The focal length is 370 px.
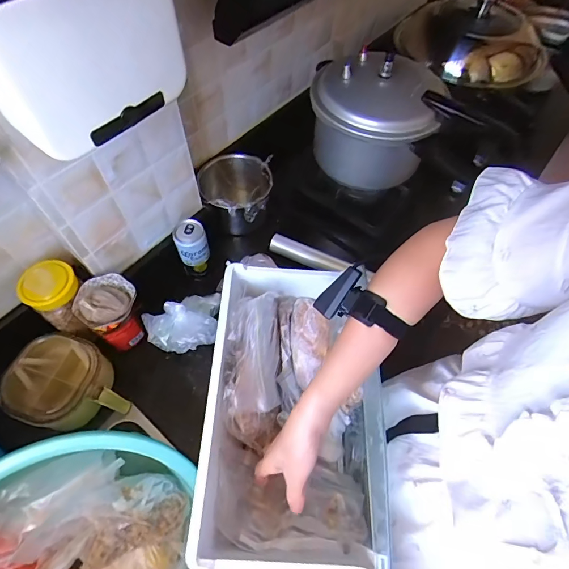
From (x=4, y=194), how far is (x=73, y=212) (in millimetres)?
90

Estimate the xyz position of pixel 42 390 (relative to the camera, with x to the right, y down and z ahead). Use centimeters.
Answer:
(-40.4, 17.6, 62.0)

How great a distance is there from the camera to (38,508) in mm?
495

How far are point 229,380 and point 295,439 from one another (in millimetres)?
115

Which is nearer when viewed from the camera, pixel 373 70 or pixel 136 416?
pixel 136 416

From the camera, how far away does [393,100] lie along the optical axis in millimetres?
698

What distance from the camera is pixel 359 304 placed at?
42.1 cm

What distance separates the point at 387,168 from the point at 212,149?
37.7 centimetres

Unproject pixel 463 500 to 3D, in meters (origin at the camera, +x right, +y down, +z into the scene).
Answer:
(0.156, 0.188, 0.324)

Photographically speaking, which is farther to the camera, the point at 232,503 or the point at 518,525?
the point at 232,503

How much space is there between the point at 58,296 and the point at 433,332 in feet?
1.99

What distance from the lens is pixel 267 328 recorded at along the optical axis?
52.0cm

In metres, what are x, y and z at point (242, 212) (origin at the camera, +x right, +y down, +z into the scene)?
(-0.087, -0.150, 0.776)

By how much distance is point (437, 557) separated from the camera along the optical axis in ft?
1.30

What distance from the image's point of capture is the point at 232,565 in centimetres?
38.0

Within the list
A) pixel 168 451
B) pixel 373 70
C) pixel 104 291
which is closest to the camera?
pixel 168 451

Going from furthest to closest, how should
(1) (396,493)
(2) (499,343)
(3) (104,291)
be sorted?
(3) (104,291), (1) (396,493), (2) (499,343)

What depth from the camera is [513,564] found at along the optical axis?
272mm

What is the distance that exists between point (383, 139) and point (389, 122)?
0.096 ft

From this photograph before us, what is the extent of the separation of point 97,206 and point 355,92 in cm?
50.3

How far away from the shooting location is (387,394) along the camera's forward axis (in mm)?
542

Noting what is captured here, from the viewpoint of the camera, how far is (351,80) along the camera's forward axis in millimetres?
704
